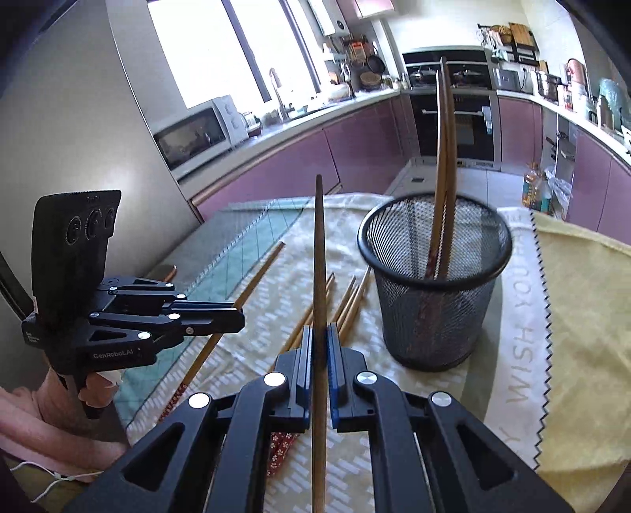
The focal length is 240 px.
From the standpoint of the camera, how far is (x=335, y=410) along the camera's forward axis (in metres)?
0.071

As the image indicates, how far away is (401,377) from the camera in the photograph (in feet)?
0.511

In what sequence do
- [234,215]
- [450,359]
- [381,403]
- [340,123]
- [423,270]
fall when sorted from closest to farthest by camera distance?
[381,403], [450,359], [423,270], [234,215], [340,123]

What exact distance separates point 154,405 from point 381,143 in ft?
6.077

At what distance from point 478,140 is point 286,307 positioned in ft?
7.655

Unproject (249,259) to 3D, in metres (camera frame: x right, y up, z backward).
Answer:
(-0.098, 0.020, -0.338)

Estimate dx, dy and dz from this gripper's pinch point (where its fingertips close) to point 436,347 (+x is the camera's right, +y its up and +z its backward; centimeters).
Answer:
(7.3, -0.9, -0.3)

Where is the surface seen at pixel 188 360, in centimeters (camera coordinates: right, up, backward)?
(-14.4, -9.7, -23.1)

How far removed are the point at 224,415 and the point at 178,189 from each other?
586 millimetres

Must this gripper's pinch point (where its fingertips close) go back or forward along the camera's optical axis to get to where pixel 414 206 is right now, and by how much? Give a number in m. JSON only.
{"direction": "forward", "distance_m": 0.024}

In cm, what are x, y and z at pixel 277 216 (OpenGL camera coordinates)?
(-6.8, 9.9, -40.8)

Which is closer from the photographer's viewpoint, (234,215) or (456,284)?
(456,284)

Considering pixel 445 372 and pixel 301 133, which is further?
pixel 301 133

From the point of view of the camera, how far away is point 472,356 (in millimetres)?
146

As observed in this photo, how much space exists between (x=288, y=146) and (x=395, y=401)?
979 mm

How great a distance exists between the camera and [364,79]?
196.2 centimetres

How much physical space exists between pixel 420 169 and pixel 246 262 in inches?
87.37

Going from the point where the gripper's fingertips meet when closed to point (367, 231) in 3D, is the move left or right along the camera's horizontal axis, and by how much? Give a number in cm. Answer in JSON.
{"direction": "right", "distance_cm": 2.8}

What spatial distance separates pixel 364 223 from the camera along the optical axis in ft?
0.460

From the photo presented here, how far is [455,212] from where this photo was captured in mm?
140

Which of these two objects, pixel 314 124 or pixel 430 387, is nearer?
pixel 430 387

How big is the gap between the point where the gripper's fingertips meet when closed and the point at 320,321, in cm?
1.0

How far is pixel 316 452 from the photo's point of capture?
0.302 feet

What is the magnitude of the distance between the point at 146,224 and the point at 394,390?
1.907 feet

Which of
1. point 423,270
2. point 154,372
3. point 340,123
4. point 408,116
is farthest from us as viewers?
point 408,116

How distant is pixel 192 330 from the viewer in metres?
0.140

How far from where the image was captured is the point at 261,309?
10.07 inches
